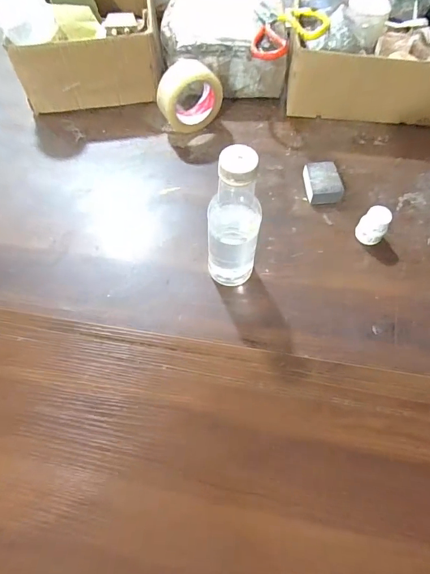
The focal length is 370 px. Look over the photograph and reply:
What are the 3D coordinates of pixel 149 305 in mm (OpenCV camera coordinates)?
(-91, 26, 509)

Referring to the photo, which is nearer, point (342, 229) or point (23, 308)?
point (23, 308)

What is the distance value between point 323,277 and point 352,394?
0.175 m

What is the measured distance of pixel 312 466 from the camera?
1.264 ft

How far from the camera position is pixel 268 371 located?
0.445 metres

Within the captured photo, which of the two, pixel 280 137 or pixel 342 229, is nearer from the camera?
pixel 342 229

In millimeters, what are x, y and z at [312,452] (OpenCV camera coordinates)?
(103, 176, 390)

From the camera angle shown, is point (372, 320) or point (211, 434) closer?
point (211, 434)

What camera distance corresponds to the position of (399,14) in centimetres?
66.6

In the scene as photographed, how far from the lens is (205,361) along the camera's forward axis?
1.495 feet

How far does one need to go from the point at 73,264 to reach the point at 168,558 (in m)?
0.381

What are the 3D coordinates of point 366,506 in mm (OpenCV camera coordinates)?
(153, 222, 372)

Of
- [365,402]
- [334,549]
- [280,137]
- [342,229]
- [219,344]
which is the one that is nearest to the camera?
[334,549]

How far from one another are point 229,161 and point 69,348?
0.295m

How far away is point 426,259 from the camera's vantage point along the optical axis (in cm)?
54.4

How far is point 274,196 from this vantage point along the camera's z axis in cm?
59.9

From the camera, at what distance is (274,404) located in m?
0.416

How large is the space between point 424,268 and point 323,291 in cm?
15.6

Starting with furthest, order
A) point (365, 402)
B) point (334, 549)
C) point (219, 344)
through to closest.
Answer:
point (219, 344), point (365, 402), point (334, 549)

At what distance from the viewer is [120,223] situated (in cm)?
57.0

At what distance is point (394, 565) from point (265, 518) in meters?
0.127

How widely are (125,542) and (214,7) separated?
0.836 meters

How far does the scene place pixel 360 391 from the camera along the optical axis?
17.08 inches
